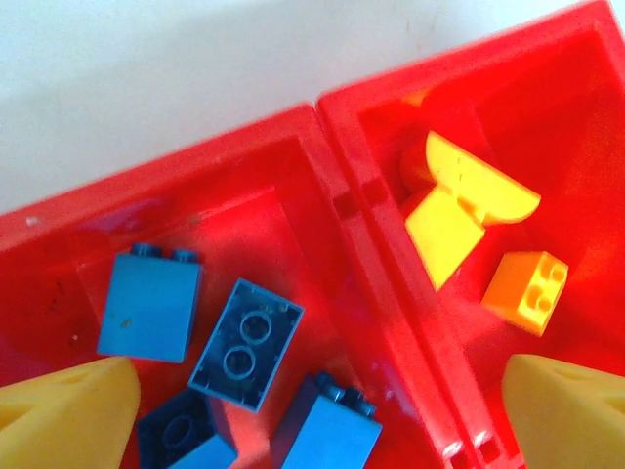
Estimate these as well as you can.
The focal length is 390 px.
What is the current distance between the fingertips and the blue lego near column 235, row 370?
[A] 220 millimeters
[B] 78 millimeters
[C] 131 millimeters
[D] 46 millimeters
Answer: [B]
Give the sideways, vertical and forward/back distances from the fingertips to the blue brick near column 186, row 434.
[A] 51 millimeters to the right, then 63 millimeters down, then 30 millimeters forward
[B] 51 millimeters to the left, then 63 millimeters up, then 30 millimeters forward
[C] 51 millimeters to the left, then 63 millimeters down, then 30 millimeters forward
[D] 51 millimeters to the right, then 63 millimeters up, then 30 millimeters forward
Answer: [C]
Let me know the depth of the yellow brick near column 525, row 285.
[A] 180 millimeters
[B] 364 millimeters
[C] 89 millimeters
Answer: [A]
What left-right shift would put the TCP in line with the yellow brick near column 525, row 285?
[A] 99 millimeters to the right
[B] 99 millimeters to the left
Answer: [A]
